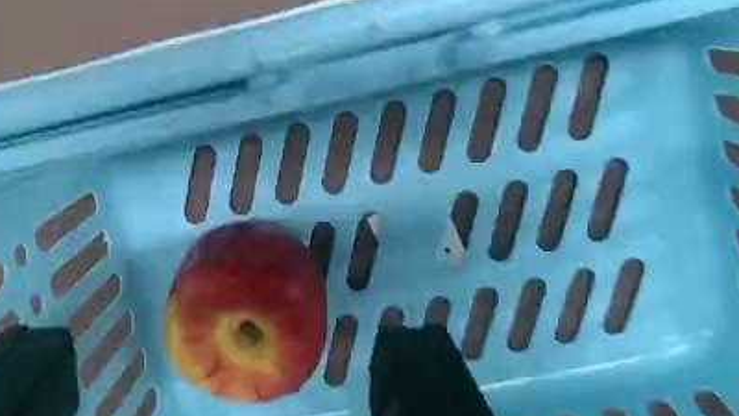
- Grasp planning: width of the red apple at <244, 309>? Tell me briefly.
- For the red apple at <244, 309>, the width is 6.2 cm.
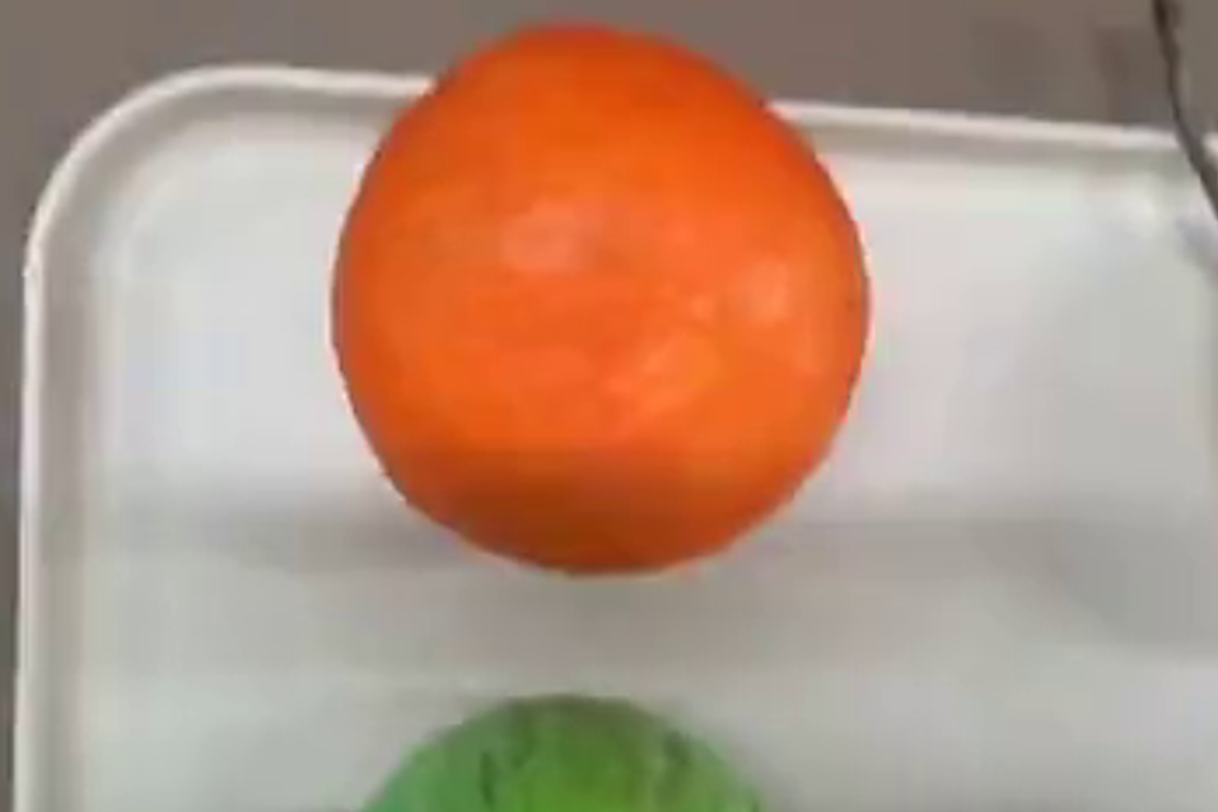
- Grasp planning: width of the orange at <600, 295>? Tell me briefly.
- For the orange at <600, 295>, the width is 6.8 cm.
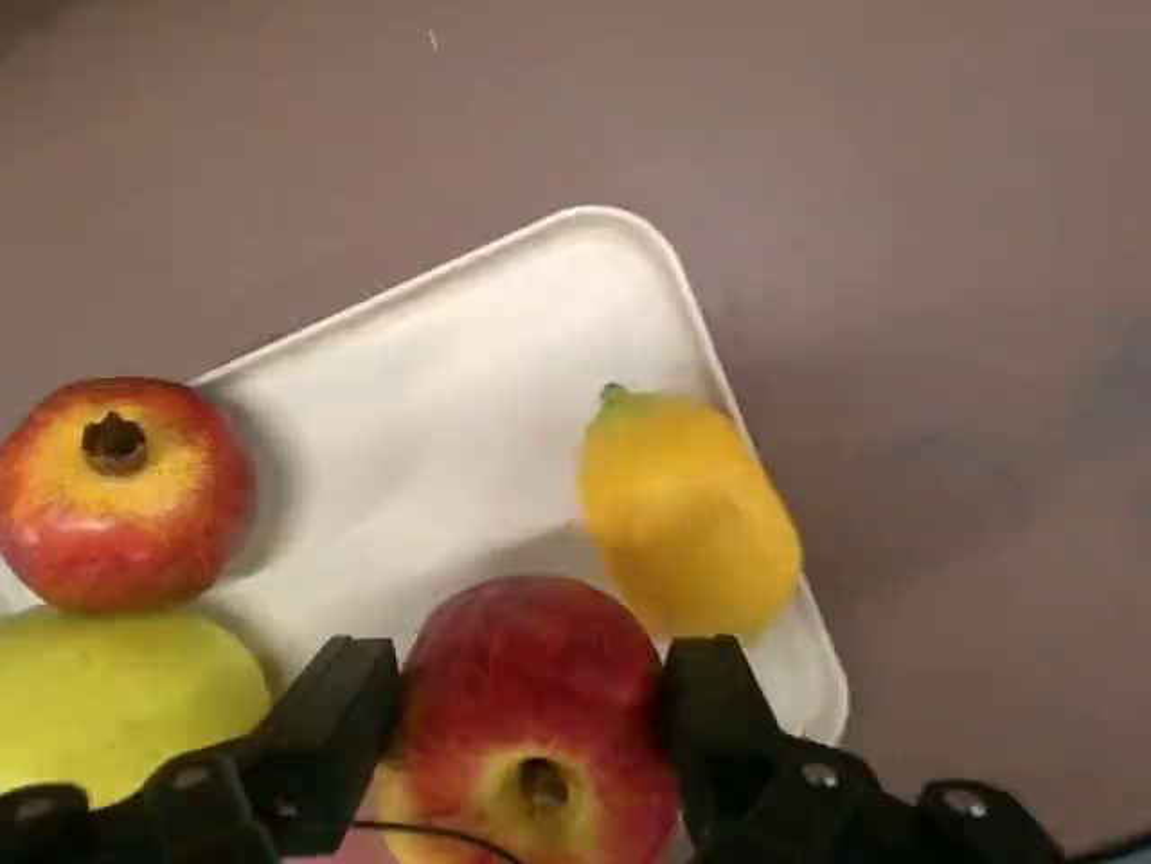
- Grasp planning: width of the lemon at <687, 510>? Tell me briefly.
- For the lemon at <687, 510>, the width is 5.5 cm.
